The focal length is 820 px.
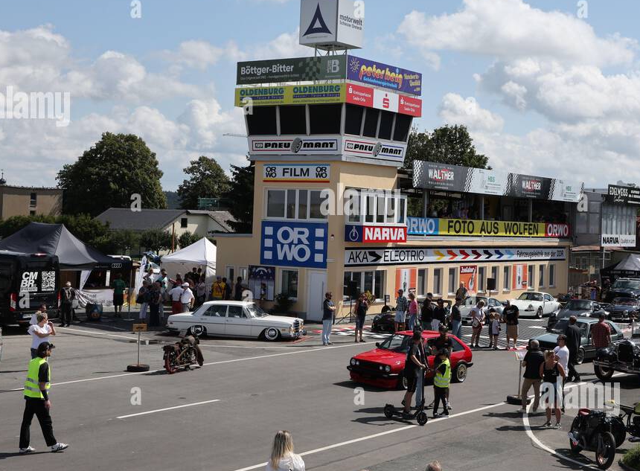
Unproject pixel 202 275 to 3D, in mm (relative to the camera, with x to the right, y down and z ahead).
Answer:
(-5618, 1918, 39505)

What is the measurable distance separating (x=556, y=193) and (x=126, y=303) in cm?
2962

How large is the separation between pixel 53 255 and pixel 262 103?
12.3 m

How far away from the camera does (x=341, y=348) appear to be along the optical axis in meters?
27.9

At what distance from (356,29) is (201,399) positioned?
987 inches

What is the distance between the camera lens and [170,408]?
17.3 m

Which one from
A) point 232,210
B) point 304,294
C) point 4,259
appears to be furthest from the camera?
point 232,210

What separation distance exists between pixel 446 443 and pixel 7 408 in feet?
29.4

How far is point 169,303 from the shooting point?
121 ft

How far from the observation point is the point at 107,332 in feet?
99.4

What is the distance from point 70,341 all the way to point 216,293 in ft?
32.9

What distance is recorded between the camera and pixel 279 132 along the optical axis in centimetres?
3743

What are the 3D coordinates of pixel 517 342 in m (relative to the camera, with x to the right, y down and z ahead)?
(7.48, 4.06, 30.75)

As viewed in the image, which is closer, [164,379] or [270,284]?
[164,379]

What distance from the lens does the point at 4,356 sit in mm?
23945

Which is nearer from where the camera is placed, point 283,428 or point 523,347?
point 283,428

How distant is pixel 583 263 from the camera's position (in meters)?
60.2

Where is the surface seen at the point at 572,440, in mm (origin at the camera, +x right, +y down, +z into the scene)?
(4535, 3688, 14526)

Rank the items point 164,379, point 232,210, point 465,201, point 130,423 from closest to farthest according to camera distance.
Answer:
point 130,423 < point 164,379 < point 465,201 < point 232,210

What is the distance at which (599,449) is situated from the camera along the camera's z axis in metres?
13.7

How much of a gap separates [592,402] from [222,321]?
13.9m

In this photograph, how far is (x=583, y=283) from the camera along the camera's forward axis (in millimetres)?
56407

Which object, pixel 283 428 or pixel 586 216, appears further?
pixel 586 216
